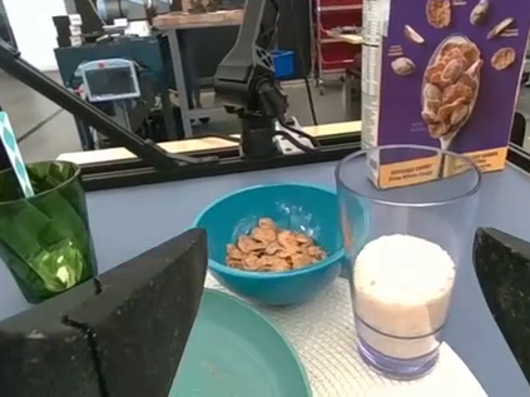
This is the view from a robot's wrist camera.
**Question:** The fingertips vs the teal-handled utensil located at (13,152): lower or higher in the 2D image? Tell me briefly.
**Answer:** In the 2D image, the fingertips appear lower than the teal-handled utensil located at (13,152).

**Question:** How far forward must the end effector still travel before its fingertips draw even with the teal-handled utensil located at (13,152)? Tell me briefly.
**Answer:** The teal-handled utensil located at (13,152): 24.4 centimeters.

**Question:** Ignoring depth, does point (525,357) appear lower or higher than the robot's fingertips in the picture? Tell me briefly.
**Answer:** In the picture, point (525,357) appears lower than the robot's fingertips.

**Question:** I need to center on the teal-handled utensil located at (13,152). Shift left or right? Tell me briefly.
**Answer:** Left, I think.

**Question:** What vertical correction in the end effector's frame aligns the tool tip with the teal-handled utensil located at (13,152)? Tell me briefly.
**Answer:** It's 5.2 centimeters down in the gripper's frame.

